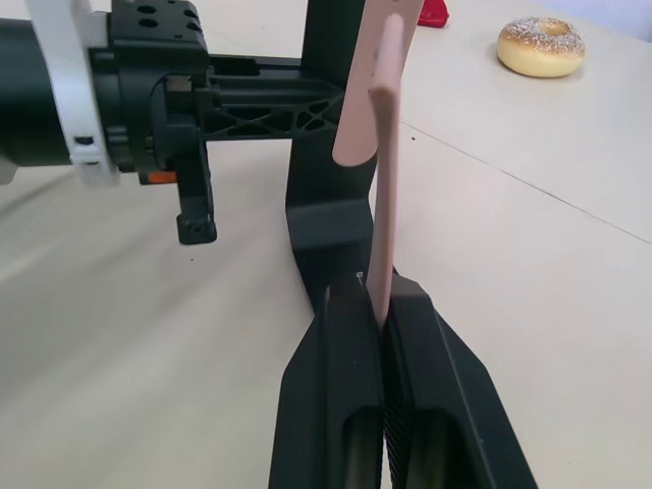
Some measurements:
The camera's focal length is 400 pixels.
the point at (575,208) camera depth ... 11.1 inches
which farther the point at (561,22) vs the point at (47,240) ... The point at (561,22)
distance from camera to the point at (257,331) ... 7.6 inches
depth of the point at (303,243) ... 8.7 inches
